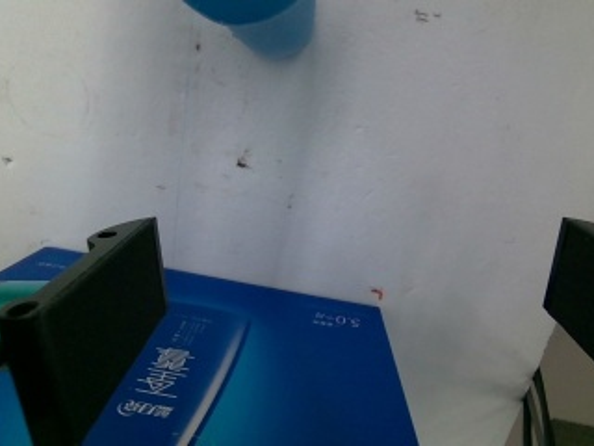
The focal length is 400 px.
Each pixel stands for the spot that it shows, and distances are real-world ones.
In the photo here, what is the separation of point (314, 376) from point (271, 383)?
2.5cm

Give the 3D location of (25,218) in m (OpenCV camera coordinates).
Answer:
(-0.189, -0.003, 0.288)

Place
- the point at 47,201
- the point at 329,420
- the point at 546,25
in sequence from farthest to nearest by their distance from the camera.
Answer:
the point at 47,201 → the point at 546,25 → the point at 329,420

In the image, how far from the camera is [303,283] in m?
0.295

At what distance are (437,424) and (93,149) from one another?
0.339 m

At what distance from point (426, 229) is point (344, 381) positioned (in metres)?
0.123

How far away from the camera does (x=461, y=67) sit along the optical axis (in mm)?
247

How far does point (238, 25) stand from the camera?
11.6 cm

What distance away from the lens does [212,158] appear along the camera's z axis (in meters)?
0.271

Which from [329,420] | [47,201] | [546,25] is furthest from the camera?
[47,201]

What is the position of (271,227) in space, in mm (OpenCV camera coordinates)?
(-17, 3, 283)

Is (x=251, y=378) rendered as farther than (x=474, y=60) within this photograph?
No

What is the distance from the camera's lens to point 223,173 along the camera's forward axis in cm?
27.3

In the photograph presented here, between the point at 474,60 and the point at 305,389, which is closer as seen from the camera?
the point at 305,389

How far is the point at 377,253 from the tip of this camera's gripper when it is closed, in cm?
18.0

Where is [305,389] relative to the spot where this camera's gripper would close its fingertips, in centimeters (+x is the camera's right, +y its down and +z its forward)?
(-1.2, 7.8, 9.2)

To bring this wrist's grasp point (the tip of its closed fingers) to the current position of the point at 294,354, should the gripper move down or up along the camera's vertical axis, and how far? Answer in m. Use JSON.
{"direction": "down", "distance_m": 0.068}

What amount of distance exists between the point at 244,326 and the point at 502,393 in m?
0.227

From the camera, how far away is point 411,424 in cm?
19.2

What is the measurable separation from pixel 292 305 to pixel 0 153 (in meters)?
0.219

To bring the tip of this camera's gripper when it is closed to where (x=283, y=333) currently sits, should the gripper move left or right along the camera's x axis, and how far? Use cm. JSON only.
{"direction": "left", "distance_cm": 2.5}

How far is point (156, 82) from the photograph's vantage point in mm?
257

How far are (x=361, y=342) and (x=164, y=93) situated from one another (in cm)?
20.1

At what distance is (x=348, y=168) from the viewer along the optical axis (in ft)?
0.882

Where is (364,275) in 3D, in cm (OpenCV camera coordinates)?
(5.0, 3.9, 29.2)

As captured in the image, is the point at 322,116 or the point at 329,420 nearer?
the point at 329,420

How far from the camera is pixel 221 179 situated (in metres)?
0.274
